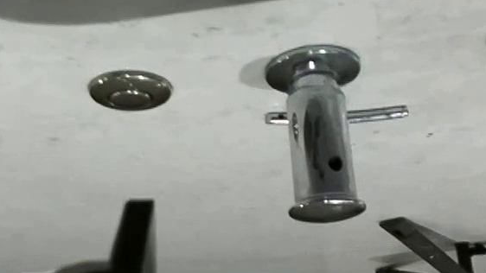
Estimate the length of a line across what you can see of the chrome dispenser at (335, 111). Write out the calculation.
Physical span ~ 8.5 cm
Opposite edges: (319, 45), (361, 212)
Apparent span = sqrt((361 - 319)**2 + (212 - 45)**2) = 172 px
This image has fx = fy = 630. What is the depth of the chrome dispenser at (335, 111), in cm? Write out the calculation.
Depth = focal length * physical span / apparent span = 630 * 8.5 / 172 = 31.1 cm
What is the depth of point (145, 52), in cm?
31.6
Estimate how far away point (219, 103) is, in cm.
37.6
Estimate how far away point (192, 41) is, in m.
0.309
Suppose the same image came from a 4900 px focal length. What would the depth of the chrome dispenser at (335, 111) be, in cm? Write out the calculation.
Depth = focal length * physical span / apparent span = 4900 * 8.5 / 172 = 242.2 cm
